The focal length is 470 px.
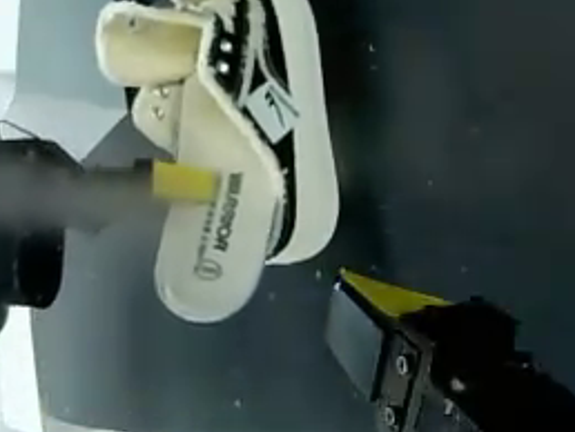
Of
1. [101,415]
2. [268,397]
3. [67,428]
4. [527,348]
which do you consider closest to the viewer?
[527,348]

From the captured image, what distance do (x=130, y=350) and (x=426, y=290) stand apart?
350 mm

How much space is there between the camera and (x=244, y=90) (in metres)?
0.287

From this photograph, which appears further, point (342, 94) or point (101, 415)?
point (101, 415)

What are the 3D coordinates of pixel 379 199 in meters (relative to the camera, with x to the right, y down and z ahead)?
(0.060, -0.009, 0.299)

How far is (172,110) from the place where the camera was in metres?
0.321

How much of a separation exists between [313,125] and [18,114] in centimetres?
35.2

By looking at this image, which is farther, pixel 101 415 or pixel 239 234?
pixel 101 415

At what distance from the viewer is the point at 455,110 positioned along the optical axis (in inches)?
10.37

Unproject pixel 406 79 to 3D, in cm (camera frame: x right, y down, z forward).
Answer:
(7.9, -8.2, 28.5)

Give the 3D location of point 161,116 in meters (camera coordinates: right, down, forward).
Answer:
(-0.089, -0.070, 0.318)

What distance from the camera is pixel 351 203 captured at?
1.032 feet

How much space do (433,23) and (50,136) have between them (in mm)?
463

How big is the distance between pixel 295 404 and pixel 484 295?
16.2 centimetres

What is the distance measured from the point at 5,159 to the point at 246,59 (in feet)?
0.571

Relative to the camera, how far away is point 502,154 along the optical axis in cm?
24.5

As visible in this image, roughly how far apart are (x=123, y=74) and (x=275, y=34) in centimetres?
11.0

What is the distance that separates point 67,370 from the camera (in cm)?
61.2

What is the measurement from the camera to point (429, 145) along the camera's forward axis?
0.907 feet

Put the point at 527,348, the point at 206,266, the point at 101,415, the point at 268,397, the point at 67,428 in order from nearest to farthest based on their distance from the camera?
the point at 527,348 → the point at 206,266 → the point at 268,397 → the point at 101,415 → the point at 67,428

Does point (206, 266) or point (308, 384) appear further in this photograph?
point (308, 384)

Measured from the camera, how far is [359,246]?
0.309 meters

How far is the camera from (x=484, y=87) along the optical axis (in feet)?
0.820
